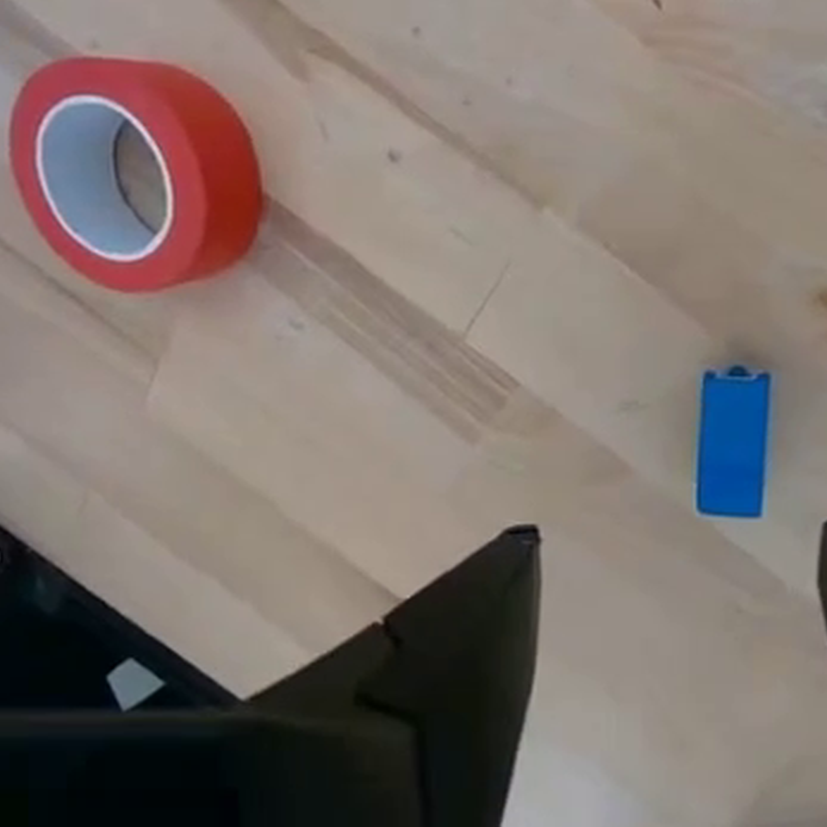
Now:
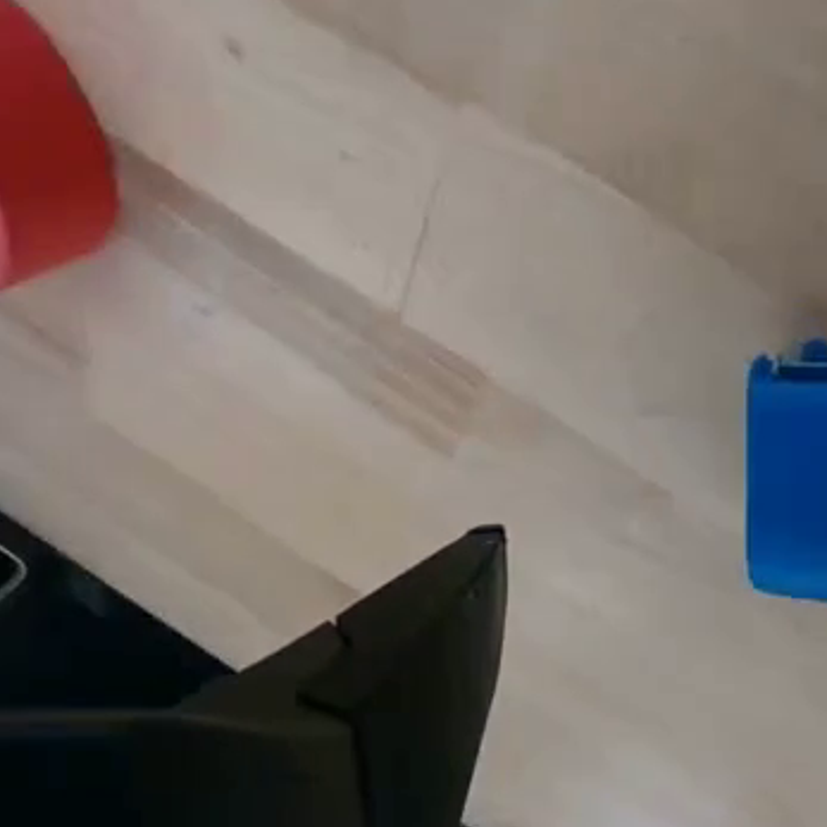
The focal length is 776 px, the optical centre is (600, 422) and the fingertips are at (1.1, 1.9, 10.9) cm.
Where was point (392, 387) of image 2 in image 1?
[440, 388]
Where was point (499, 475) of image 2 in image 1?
[511, 458]
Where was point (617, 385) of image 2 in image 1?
[607, 390]
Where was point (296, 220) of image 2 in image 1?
[401, 267]
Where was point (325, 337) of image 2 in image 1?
[394, 348]
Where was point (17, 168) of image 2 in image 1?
[218, 204]
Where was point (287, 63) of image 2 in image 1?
[430, 170]
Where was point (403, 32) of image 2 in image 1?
[519, 165]
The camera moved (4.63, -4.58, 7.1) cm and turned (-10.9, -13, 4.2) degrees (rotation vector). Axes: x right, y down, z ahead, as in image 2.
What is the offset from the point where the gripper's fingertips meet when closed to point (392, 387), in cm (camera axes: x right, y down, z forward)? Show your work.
Match in image 1: (440, 388)
Lens distortion: small
Without the rotation = (440, 388) rotated by (10.9, 13, -4.2) degrees = (609, 244)
Shift in x = 609 - 392 = 217 px
Pixels from centre = 609 - 600 = 9 px
Depth = (focal length · move right - pixels from centre · move ahead) / shift = (776 · 4.63 - 9 · 7.1) / 217 = (3592.88 - 63.9) / 217 = 3528.98 / 217 = 16.3 cm
Right of the camera = (x - centre x) · depth / focal length = (392 - 600) · 16.3 / 776 = -4.4 cm
Down from the camera = (y - centre y) · depth / focal length = (387 - 422) · 16.3 / 776 = -0.7 cm
From the fingertips = (right, down, depth) - fingertips = (-4.4, -0.7, 16.3) - (1.1, 1.9, 10.9) = (-5.5, -2.6, 5.4) cm
Would closing now pinch that exact spot? no
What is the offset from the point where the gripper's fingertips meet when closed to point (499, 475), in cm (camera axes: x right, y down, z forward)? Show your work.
Match in image 1: (511, 458)
Lens distortion: small
Without the rotation = (511, 458) rotated by (10.9, 13, -4.2) degrees = (686, 309)
Shift in x = 686 - 499 = 187 px
Pixels from centre = 686 - 600 = 86 px
Depth = (focal length · move right - pixels from centre · move ahead) / shift = (776 · 4.63 - 86 · 7.1) / 187 = (3592.88 - 610.6) / 187 = 2982.28 / 187 = 15.9 cm
Right of the camera = (x - centre x) · depth / focal length = (499 - 600) · 15.9 / 776 = -2.1 cm
Down from the camera = (y - centre y) · depth / focal length = (475 - 422) · 15.9 / 776 = 1.1 cm
From the fingertips = (right, down, depth) - fingertips = (-2.1, 1.1, 15.9) - (1.1, 1.9, 10.9) = (-3.2, -0.8, 5.0) cm
Would closing now pinch that exact spot? no
